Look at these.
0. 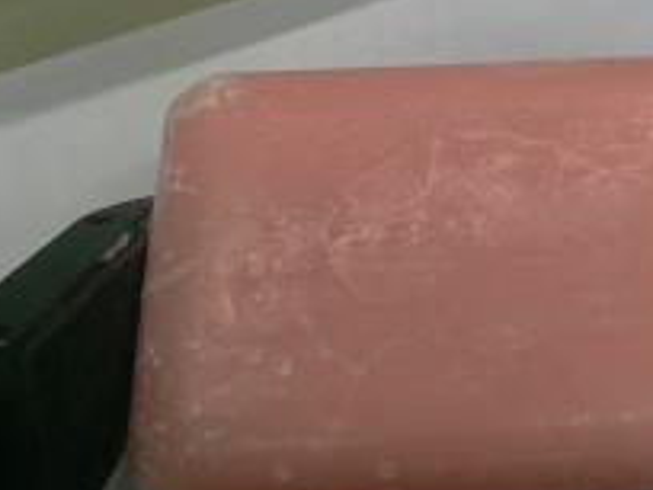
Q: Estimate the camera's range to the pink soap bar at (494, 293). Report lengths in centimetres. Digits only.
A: 6.9
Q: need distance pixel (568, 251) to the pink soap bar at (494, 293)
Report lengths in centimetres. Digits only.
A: 0.9
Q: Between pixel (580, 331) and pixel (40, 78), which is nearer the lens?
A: pixel (580, 331)
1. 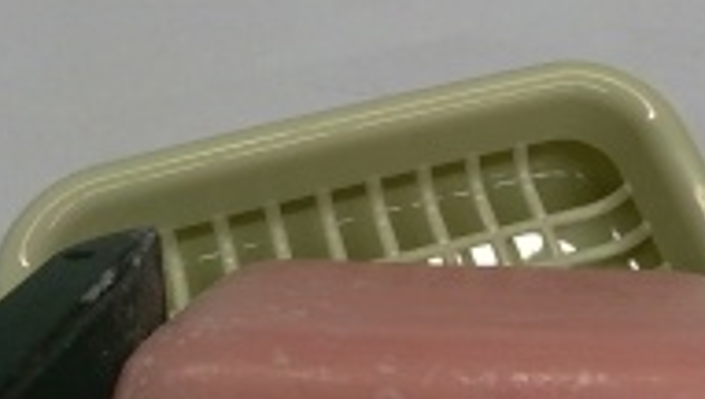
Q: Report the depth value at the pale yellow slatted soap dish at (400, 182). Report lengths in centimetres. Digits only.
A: 15.2
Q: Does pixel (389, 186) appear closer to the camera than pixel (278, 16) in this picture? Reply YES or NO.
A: YES
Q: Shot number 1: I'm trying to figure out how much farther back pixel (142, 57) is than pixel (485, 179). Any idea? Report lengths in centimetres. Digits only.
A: 4.3
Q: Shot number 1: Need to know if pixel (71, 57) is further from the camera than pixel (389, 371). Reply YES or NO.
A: YES
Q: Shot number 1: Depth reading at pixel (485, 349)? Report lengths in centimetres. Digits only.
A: 7.0
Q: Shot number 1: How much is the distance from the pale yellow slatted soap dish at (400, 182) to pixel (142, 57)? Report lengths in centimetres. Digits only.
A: 8.0
